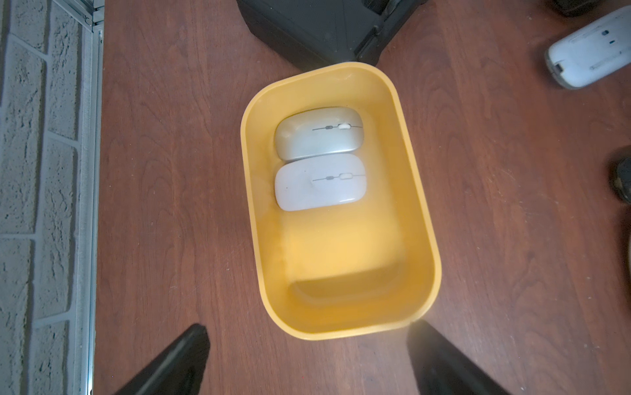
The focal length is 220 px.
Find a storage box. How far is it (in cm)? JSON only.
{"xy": [349, 261], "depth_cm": 26.5}
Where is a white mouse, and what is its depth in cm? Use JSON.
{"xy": [318, 181], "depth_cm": 25.8}
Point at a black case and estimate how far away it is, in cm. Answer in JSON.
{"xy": [320, 33], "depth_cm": 24.6}
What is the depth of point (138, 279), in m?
0.31
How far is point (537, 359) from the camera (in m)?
0.23
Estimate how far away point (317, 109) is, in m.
0.28
